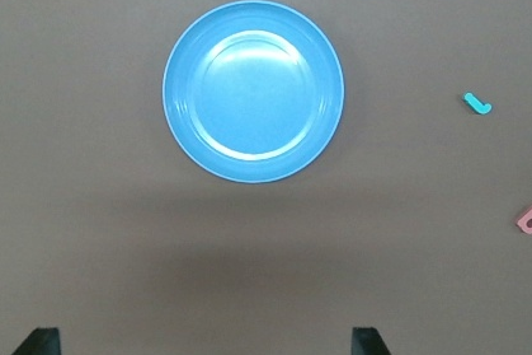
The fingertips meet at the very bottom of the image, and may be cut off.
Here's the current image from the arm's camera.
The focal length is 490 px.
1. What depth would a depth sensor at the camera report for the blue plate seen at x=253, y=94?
0.553 m
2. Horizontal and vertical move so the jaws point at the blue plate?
Right by 0.026 m; up by 0.092 m
